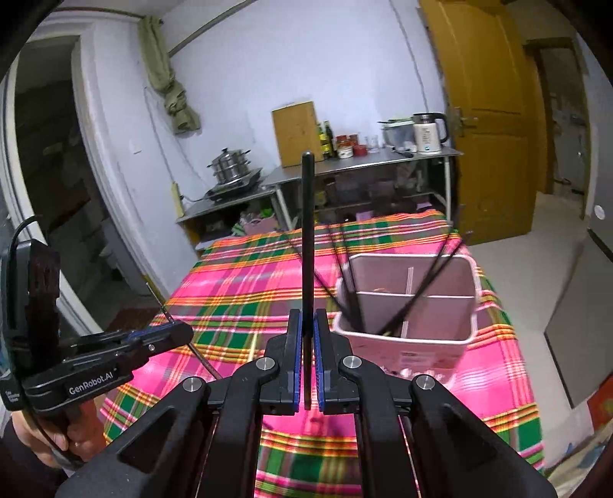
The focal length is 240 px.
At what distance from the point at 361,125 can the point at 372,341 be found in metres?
1.596

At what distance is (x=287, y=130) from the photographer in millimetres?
1466

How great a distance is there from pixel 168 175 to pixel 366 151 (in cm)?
133.1

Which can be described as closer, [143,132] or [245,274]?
[245,274]

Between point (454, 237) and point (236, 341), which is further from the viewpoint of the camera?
point (454, 237)

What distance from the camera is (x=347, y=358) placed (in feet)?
0.266

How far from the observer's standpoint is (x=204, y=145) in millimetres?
1601

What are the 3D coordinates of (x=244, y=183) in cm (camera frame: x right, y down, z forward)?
(-35.0, -43.4, 131.8)

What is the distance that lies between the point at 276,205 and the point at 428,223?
3.146 feet

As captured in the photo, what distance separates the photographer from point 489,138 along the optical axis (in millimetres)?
992

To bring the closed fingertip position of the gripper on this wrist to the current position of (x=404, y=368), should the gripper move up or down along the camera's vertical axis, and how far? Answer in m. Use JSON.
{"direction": "down", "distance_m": 0.088}

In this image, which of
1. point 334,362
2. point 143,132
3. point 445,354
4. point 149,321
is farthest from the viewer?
point 149,321

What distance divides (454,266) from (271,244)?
20.47 inches

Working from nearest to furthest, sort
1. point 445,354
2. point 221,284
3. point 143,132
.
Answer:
point 445,354
point 221,284
point 143,132

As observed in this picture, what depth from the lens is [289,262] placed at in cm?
56.1

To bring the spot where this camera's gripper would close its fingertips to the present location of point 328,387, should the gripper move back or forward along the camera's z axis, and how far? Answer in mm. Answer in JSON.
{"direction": "back", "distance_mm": 60}

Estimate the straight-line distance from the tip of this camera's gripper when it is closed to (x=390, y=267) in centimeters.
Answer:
17.4

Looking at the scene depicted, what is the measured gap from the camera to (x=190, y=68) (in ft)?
4.037

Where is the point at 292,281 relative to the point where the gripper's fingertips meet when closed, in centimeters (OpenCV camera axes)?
(-2.6, 1.3, 35.8)

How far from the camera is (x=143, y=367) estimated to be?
1.223ft

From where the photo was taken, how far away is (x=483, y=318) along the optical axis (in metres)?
0.271

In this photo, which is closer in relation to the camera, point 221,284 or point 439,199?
point 221,284

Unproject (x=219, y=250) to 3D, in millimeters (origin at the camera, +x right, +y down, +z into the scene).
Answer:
(-278, -23, 747)

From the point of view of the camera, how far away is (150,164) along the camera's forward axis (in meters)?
1.191

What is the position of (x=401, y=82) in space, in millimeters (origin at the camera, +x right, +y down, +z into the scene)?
(671, -1206, 1196)

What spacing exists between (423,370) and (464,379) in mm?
76

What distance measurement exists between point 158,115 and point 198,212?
807mm
